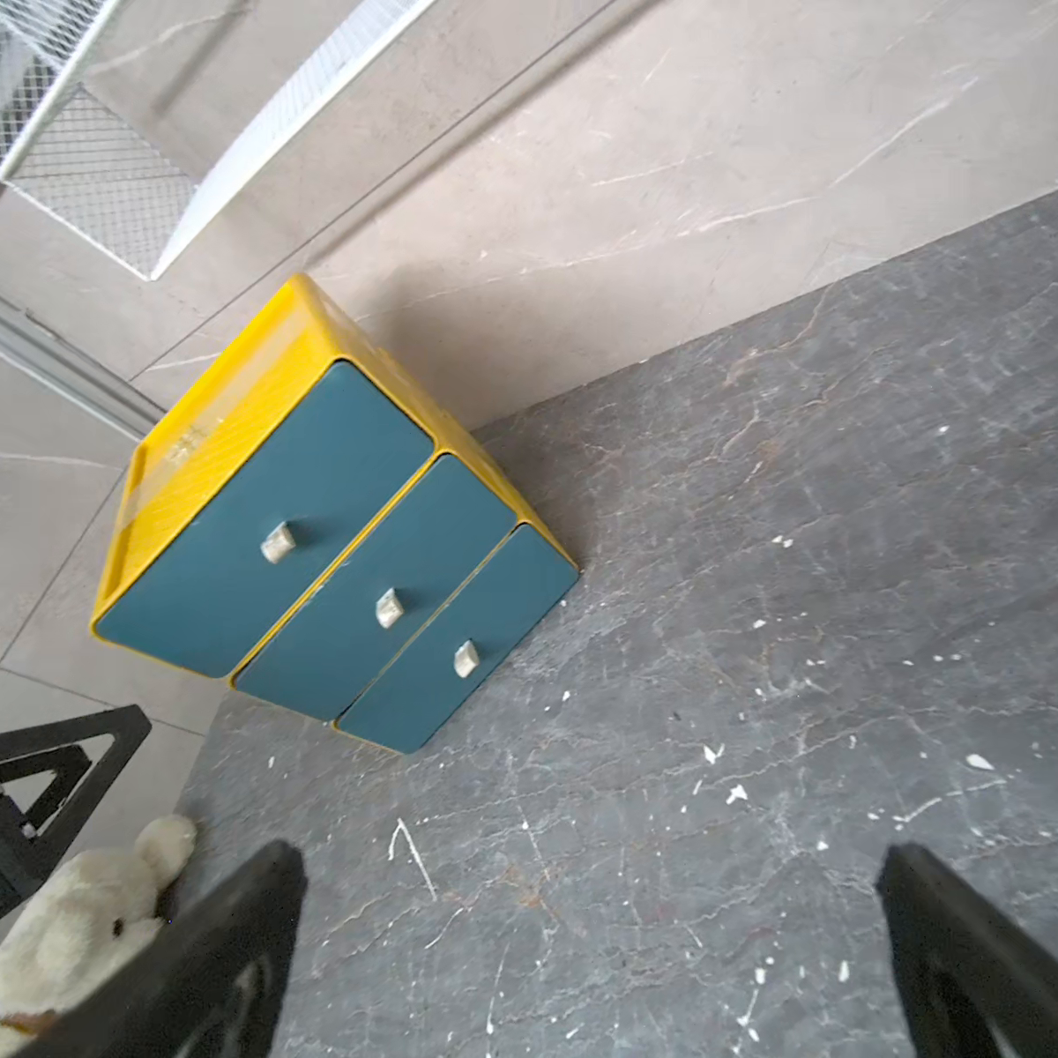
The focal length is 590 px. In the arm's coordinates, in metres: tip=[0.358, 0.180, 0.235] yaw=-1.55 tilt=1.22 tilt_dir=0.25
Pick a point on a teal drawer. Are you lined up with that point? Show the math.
Teal drawer: pixel (447, 523)
Spot straight below the gripper: (887, 985)
Offset right in the picture ≈ -0.172 m
Offset up in the picture ≈ 0.211 m
Picture right, in the arm's axes = (cos(yaw), sin(yaw)) = (cos(-1.55), sin(-1.55)) = (0.021, -1.000)
Picture up, in the arm's axes = (-sin(yaw), cos(yaw)) = (1.000, 0.021)
Move = offset right · picture right + offset up · picture up = -0.172 · (0.021, -1.000) + 0.211 · (1.000, 0.021) = (0.207, 0.176) m
Goal = tip + move = (0.358, 0.180) + (0.207, 0.176) = (0.565, 0.356) m
Distance to move = √(0.207² + 0.176²) = 0.272 m
Lined up (within 0.02 m)? 0.272 ≥ 0.02, so no
